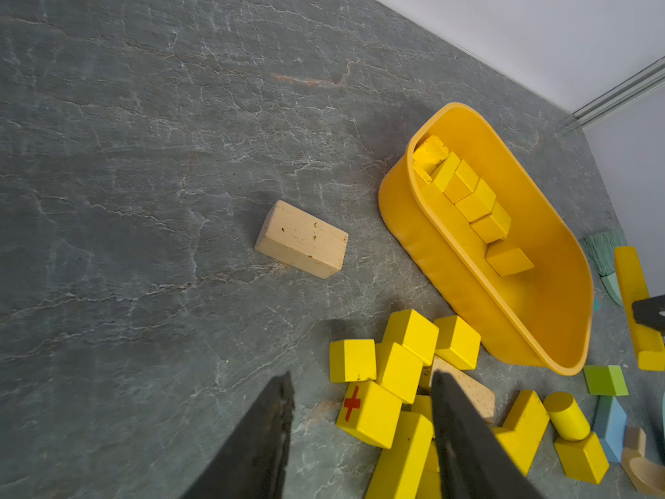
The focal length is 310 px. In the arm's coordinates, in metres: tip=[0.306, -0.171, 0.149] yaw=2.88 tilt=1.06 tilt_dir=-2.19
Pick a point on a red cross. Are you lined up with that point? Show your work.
Red cross: pixel (352, 402)
Going straight down, the gripper lands at: (243, 393)
Error right in the image ≈ 0.070 m
Error up in the image ≈ -0.005 m
Image right, in the arm's axes = (cos(yaw), sin(yaw)) = (cos(2.88), sin(2.88)) = (-0.966, 0.259)
Image up, in the arm's axes = (-sin(yaw), cos(yaw)) = (-0.259, -0.966)
Move = error right × image right + error up × image up = 0.070 × (-0.966, 0.259) + (-0.005) × (-0.259, -0.966) = (-0.066, 0.023) m
New position = tip + move = (0.306, -0.171) + (-0.066, 0.023) = (0.240, -0.148) m
Distance to move = √((-0.066)² + 0.023²) = 0.070 m
Lined up (within 0.02 m)? 0.070 ≥ 0.02, so no
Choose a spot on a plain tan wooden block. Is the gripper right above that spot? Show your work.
Plain tan wooden block: pixel (296, 237)
Going straight down, the gripper lands at: (243, 393)
Error right in the image ≈ 0.014 m
Error up in the image ≈ 0.090 m
Image right, in the arm's axes = (cos(yaw), sin(yaw)) = (cos(2.88), sin(2.88)) = (-0.966, 0.259)
Image up, in the arm's axes = (-sin(yaw), cos(yaw)) = (-0.259, -0.966)
Move = error right × image right + error up × image up = 0.014 × (-0.966, 0.259) + 0.090 × (-0.259, -0.966) = (-0.037, -0.083) m
New position = tip + move = (0.306, -0.171) + (-0.037, -0.083) = (0.269, -0.254) m
Distance to move = √((-0.037)² + (-0.083)²) = 0.091 m
Lined up (within 0.02 m)? 0.091 ≥ 0.02, so no
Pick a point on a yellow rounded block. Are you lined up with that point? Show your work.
Yellow rounded block: pixel (458, 344)
Going straight down, the gripper lands at: (243, 393)
Error right in the image ≈ 0.161 m
Error up in the image ≈ 0.033 m
Image right, in the arm's axes = (cos(yaw), sin(yaw)) = (cos(2.88), sin(2.88)) = (-0.966, 0.259)
Image up, in the arm's axes = (-sin(yaw), cos(yaw)) = (-0.259, -0.966)
Move = error right × image right + error up × image up = 0.161 × (-0.966, 0.259) + 0.033 × (-0.259, -0.966) = (-0.164, 0.010) m
New position = tip + move = (0.306, -0.171) + (-0.164, 0.010) = (0.142, -0.161) m
Distance to move = √((-0.164)² + 0.010²) = 0.164 m
Lined up (within 0.02 m)? 0.164 ≥ 0.02, so no
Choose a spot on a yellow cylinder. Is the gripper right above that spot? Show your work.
Yellow cylinder: pixel (570, 422)
Going straight down, the gripper lands at: (243, 393)
Error right in the image ≈ 0.309 m
Error up in the image ≈ -0.025 m
Image right, in the arm's axes = (cos(yaw), sin(yaw)) = (cos(2.88), sin(2.88)) = (-0.966, 0.259)
Image up, in the arm's axes = (-sin(yaw), cos(yaw)) = (-0.259, -0.966)
Move = error right × image right + error up × image up = 0.309 × (-0.966, 0.259) + (-0.025) × (-0.259, -0.966) = (-0.292, 0.104) m
New position = tip + move = (0.306, -0.171) + (-0.292, 0.104) = (0.014, -0.067) m
Distance to move = √((-0.292)² + 0.104²) = 0.310 m
Lined up (within 0.02 m)? 0.310 ≥ 0.02, so no
